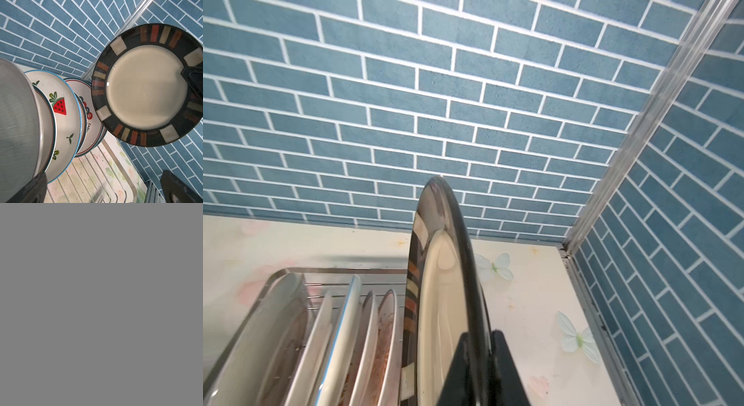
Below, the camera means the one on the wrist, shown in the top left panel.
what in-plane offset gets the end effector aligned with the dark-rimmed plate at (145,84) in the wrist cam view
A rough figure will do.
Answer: Right by 93 mm / up by 17 mm.
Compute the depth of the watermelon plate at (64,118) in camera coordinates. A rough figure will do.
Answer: 225 mm.
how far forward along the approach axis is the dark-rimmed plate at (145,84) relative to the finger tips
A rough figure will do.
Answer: 183 mm.
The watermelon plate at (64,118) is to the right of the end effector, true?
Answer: Nope.
